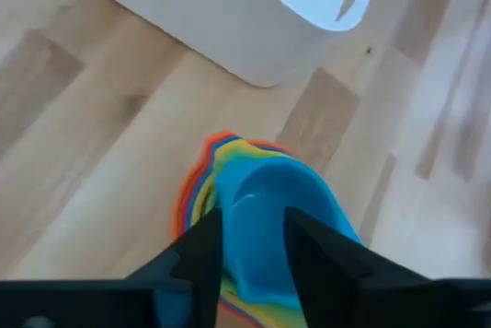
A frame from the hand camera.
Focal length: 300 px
Measured along the approach axis, the fingertips are short of the light blue cup @ (278,203) by 2 inches.
To grasp the light blue cup @ (278,203), the jaws have to slide right.
